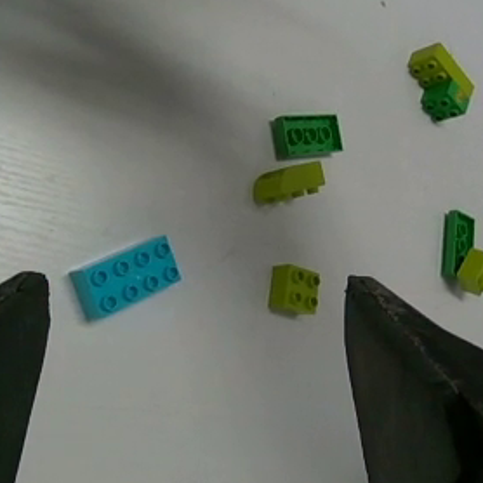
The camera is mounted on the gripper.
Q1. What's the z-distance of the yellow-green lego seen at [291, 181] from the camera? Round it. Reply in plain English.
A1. Looking through the camera, the yellow-green lego seen at [291, 181] is about 50 cm away.

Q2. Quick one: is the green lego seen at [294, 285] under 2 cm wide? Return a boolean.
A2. False

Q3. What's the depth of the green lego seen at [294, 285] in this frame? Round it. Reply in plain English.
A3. The distance from the camera to the green lego seen at [294, 285] is 51 cm.

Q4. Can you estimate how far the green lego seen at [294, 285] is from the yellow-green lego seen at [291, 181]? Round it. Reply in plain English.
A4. A straight line from the yellow-green lego seen at [291, 181] to the green lego seen at [294, 285] would be 8 cm long.

